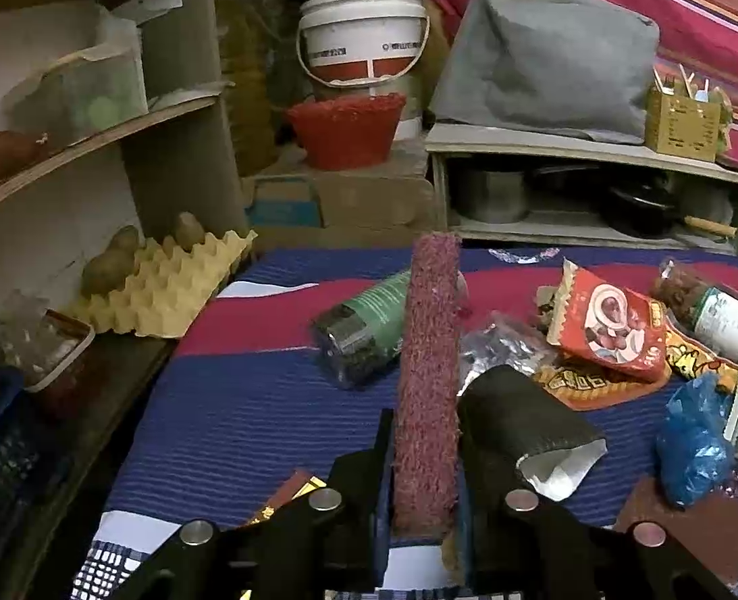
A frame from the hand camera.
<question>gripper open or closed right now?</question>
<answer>It's closed around a long reddish-purple bar.</answer>
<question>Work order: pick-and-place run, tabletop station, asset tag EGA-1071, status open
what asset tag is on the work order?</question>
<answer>Asset tag EGA-1071</answer>
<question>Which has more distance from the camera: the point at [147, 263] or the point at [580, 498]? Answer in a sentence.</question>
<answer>The point at [147, 263] sits farther back.</answer>
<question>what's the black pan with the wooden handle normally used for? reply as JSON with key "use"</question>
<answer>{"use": "cooking food"}</answer>
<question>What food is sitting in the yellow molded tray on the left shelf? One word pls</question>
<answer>Eggs</answer>
